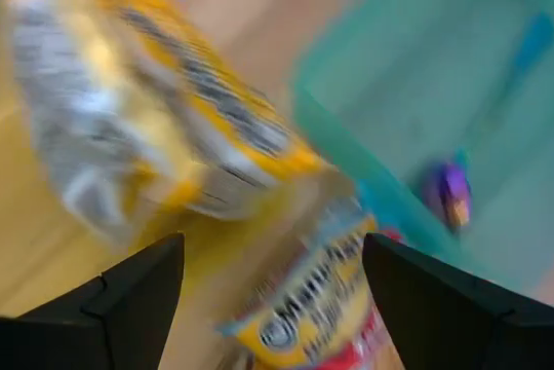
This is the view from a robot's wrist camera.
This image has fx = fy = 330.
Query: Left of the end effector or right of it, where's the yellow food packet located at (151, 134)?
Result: Looks like left.
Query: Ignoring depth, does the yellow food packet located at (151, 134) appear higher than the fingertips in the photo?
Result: Yes.
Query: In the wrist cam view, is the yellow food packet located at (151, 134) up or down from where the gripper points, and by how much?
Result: 0.031 m up in the wrist view.
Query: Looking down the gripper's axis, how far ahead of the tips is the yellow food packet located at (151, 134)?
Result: Estimated 0.030 m.
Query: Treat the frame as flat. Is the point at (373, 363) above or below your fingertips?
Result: In the frame, the point at (373, 363) is below the fingertips.
